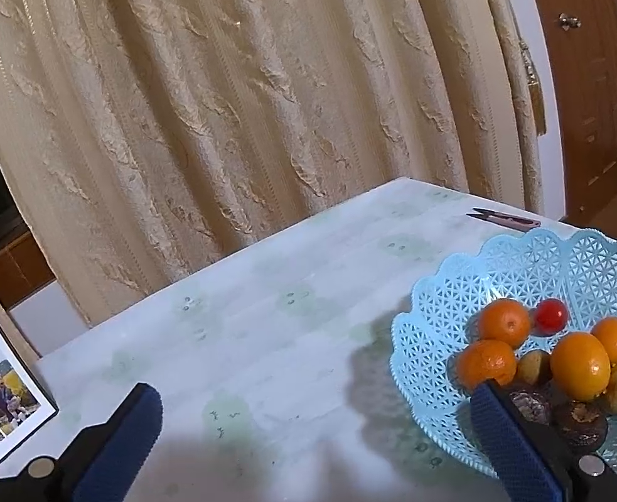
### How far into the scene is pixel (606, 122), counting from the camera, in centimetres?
Approximately 140.5 cm

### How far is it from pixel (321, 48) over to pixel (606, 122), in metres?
Approximately 1.596 m

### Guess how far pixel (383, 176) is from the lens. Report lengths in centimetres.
Approximately 86.2 cm

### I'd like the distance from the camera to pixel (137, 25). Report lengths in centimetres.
Approximately 55.2 cm

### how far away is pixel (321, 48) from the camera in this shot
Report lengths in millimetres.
Approximately 743 mm

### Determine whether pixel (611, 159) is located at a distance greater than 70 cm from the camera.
Yes

